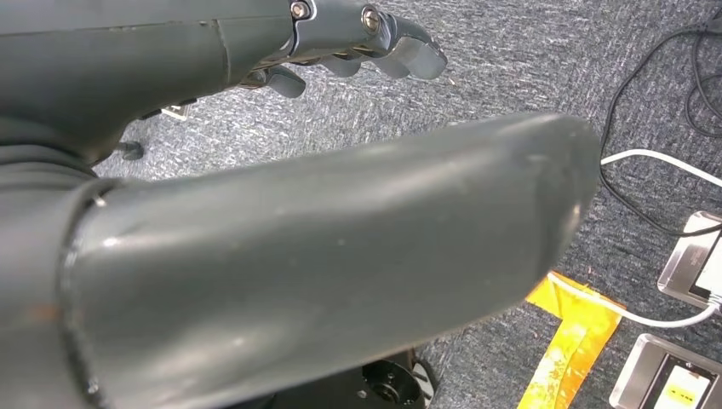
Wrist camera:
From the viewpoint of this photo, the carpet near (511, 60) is 40.8cm away.
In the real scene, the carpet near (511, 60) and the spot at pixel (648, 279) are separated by 26.7cm, point to point.
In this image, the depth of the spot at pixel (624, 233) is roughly 37.1cm.
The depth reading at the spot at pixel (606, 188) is 37.7cm.
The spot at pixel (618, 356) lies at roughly 37.1cm from the camera.
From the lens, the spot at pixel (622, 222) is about 37.1cm away.
